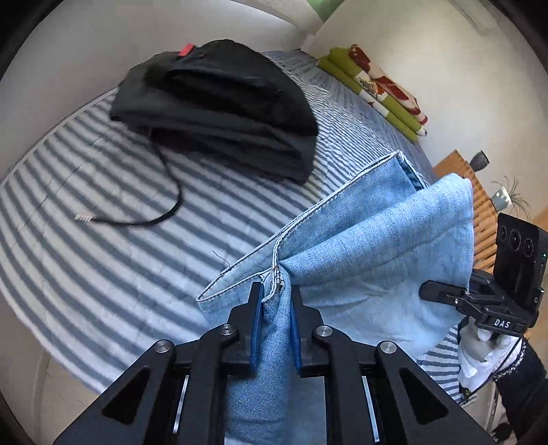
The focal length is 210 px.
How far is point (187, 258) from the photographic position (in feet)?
0.636

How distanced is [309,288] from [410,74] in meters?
2.125

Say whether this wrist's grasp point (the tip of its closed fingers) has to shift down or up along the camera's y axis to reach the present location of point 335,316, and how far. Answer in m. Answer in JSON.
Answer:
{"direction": "down", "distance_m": 0.035}

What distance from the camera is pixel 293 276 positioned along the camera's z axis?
0.418ft

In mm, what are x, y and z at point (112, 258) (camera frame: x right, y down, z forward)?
(-153, 27, 156)

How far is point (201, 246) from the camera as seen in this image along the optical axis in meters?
0.207

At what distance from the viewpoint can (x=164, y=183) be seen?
0.724 ft

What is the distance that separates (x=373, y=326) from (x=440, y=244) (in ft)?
0.312

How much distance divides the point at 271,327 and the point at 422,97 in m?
2.185

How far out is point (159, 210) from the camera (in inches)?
8.01

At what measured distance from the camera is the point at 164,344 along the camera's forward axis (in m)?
0.063

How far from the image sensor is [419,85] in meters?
1.207

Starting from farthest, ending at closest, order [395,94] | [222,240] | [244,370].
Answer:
[395,94]
[222,240]
[244,370]

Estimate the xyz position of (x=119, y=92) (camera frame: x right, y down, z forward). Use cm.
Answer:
(-17.1, -15.3, 14.7)

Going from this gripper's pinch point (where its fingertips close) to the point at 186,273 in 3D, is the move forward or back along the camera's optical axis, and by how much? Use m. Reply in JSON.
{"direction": "forward", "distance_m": 0.056}

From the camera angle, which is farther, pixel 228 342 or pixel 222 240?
pixel 222 240

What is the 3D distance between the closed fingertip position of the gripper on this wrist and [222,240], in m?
0.107

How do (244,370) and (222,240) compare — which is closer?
(244,370)

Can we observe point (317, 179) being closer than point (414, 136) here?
Yes

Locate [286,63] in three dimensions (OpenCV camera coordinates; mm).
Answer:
(57, -776, 751)

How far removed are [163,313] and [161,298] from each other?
0.045 ft

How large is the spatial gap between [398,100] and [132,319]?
5.654ft

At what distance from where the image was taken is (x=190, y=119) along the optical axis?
17.9 cm

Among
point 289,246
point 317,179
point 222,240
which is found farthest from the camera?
point 317,179

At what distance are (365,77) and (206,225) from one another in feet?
4.882

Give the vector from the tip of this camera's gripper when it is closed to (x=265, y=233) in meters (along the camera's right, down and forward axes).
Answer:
(-0.009, -0.032, 0.118)

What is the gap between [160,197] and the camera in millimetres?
210
